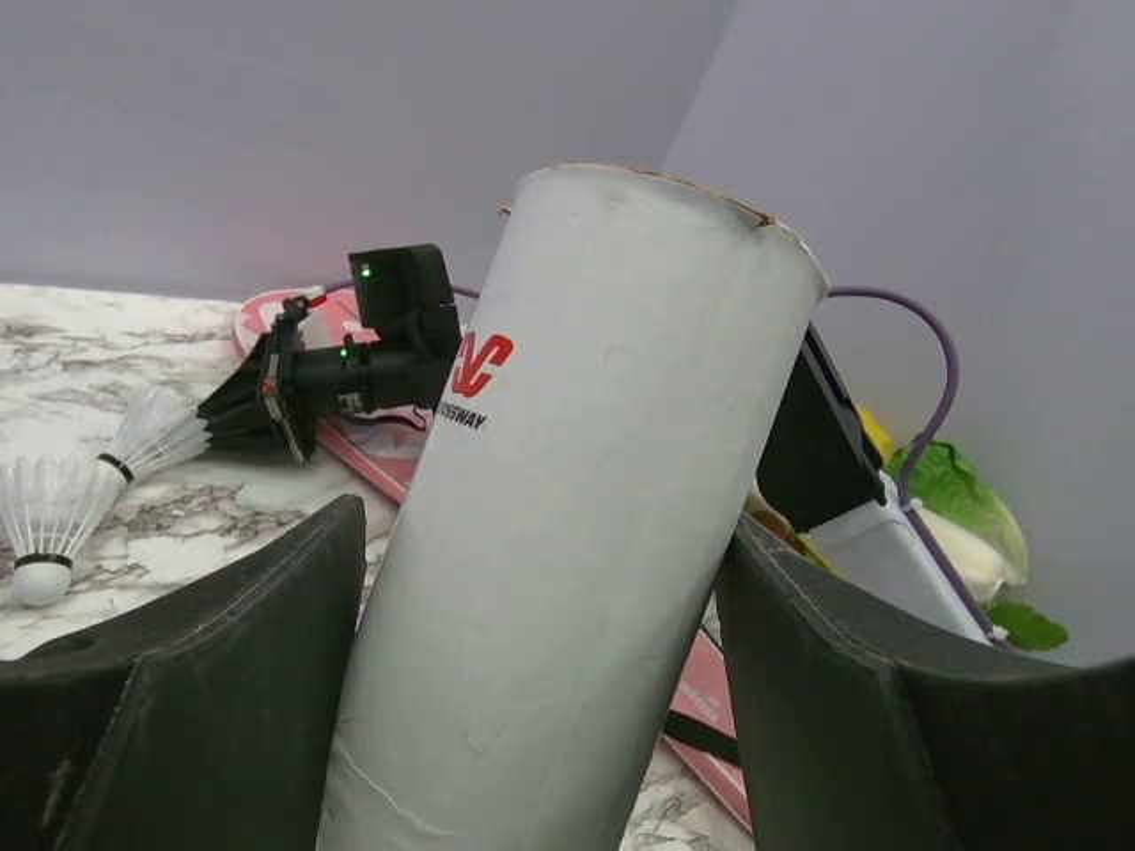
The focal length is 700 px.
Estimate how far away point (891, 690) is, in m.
0.07
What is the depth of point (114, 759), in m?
0.06
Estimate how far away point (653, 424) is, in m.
0.11
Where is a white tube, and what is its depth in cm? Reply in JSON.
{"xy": [586, 444], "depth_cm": 10.8}
